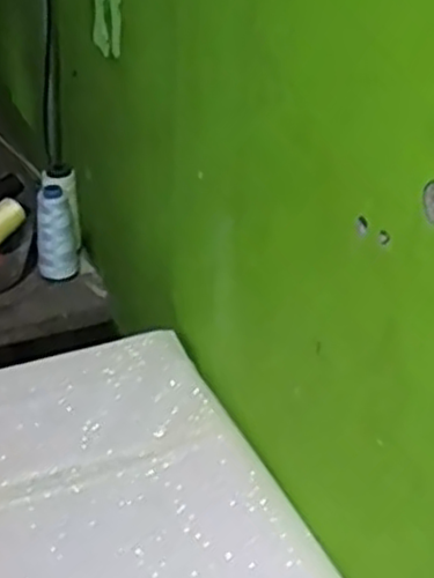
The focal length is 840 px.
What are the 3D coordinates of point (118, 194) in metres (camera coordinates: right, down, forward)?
(-0.123, -0.117, 1.039)

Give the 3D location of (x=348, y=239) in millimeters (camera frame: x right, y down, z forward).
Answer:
(87, -33, 555)

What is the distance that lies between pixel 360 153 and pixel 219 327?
30.3 cm

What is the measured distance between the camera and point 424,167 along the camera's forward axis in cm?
46.6

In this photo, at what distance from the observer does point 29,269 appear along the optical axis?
980 mm

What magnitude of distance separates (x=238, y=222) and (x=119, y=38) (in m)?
0.326

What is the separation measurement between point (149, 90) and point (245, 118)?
0.240 m

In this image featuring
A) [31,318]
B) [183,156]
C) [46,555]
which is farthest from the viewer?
[31,318]

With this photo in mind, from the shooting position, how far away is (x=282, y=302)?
658 millimetres

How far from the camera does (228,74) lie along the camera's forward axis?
66.9cm

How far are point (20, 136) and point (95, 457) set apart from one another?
85.9cm

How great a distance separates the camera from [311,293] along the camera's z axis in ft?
2.019

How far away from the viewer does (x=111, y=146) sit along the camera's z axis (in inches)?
40.06

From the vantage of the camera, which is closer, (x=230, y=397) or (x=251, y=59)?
(x=251, y=59)

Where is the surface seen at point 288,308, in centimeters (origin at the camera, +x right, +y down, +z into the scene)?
(5.5, 1.5, 65.1)

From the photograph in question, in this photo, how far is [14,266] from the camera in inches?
37.25

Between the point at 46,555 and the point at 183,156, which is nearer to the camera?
the point at 46,555

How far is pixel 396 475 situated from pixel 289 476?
17.3 cm

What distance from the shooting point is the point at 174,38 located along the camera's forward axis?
0.774 m

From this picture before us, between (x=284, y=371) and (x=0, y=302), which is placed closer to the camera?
(x=284, y=371)

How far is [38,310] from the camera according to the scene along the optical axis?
93.6 centimetres

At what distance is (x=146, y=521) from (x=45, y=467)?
0.110m

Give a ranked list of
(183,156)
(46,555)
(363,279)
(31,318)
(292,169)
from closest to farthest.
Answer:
(363,279)
(292,169)
(46,555)
(183,156)
(31,318)
